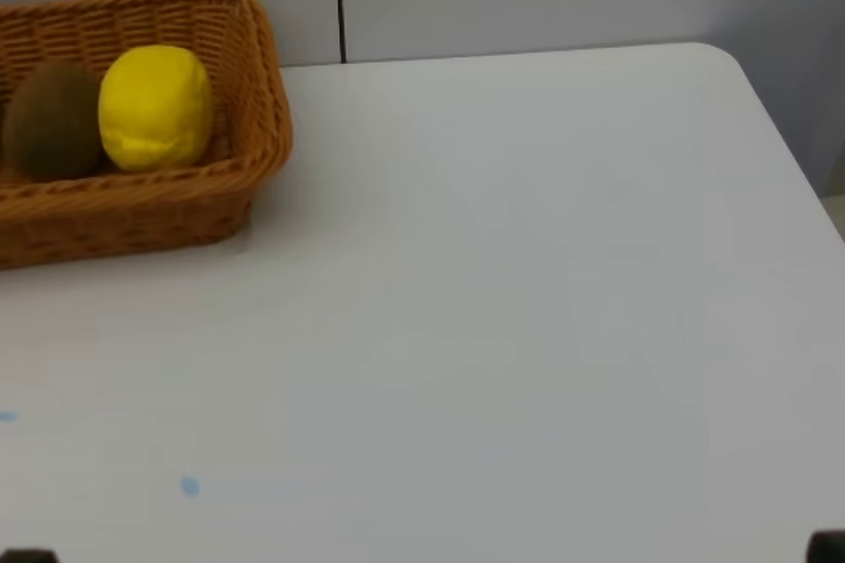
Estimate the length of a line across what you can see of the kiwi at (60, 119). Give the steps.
True size ≈ 4.9 cm
Edges: (4, 123), (96, 118)
Size in pixels = √((96 − 4)² + (123 − 118)²) = 92 px
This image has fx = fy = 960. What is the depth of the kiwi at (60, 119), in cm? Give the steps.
Depth = focal length × true size ÷ size in pixels = 960 × 4.9 ÷ 92 = 51.1 cm
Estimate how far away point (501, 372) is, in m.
0.490
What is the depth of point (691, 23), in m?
0.695
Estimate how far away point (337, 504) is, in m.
0.436
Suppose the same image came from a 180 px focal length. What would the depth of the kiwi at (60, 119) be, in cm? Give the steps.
Depth = focal length × true size ÷ size in pixels = 180 × 4.9 ÷ 92 = 9.6 cm
